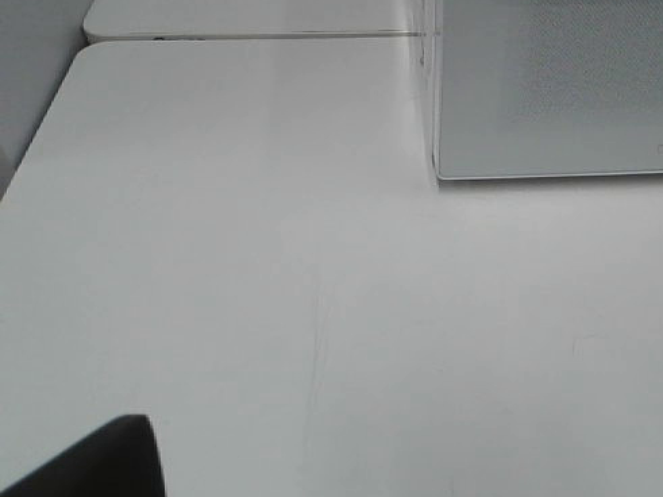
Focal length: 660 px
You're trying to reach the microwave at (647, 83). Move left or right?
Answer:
right
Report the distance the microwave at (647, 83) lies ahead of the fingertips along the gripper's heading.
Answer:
39.7 cm
